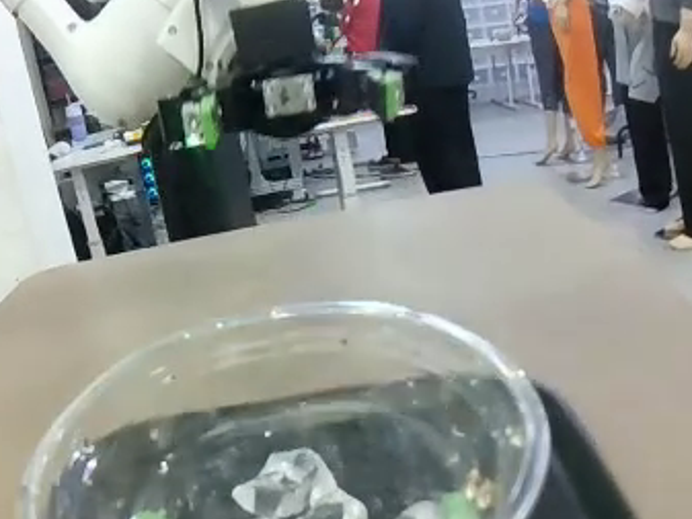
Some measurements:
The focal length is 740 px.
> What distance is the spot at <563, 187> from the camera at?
Its depth is about 160.7 inches.
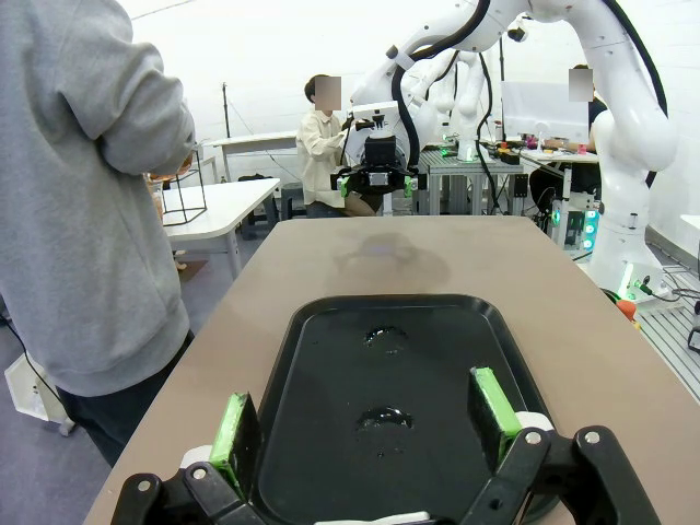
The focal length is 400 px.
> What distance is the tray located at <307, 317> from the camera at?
Its depth is about 20.4 inches.
